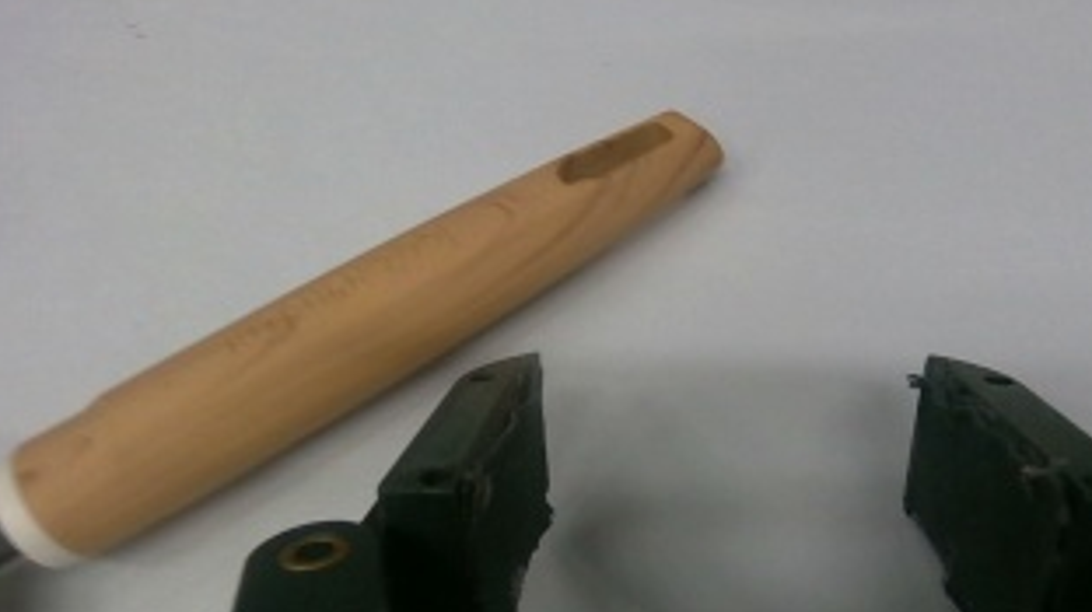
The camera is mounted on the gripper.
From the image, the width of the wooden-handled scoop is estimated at 2.0 centimetres.
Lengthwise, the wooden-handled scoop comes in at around 11.7 centimetres.
